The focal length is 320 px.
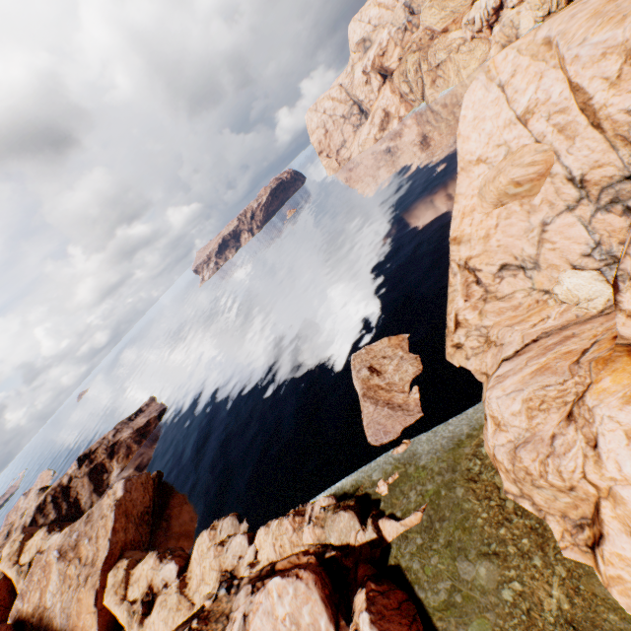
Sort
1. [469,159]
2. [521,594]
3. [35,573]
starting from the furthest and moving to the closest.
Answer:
[35,573] > [469,159] > [521,594]

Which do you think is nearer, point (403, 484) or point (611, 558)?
point (611, 558)

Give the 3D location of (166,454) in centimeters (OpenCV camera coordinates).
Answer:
(-3193, 2961, 6744)

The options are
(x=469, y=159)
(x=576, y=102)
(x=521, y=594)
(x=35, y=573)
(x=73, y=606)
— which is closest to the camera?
(x=521, y=594)

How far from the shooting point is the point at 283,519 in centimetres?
2828

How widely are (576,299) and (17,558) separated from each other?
329ft

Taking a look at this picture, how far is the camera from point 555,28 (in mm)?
18234

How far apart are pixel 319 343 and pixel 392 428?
23.9 meters

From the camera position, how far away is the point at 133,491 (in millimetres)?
51469

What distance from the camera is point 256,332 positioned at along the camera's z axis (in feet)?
258

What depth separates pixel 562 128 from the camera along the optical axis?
19828 millimetres

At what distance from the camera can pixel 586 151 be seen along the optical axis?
746 inches

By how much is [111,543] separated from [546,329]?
58721 mm

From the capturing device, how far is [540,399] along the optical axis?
17.9 m

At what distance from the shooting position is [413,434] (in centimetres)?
3011

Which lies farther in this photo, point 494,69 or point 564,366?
point 494,69

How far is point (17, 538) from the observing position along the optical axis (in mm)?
67188

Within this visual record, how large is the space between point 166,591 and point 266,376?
31675mm

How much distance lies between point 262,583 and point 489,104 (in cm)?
3904

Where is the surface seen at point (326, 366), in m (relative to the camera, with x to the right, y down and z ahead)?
(1.71, 7.68, 47.72)

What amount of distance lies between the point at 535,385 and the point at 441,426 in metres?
11.8

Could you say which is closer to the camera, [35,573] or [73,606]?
[73,606]

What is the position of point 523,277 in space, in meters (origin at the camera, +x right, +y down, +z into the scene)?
(18.23, -3.33, 27.72)
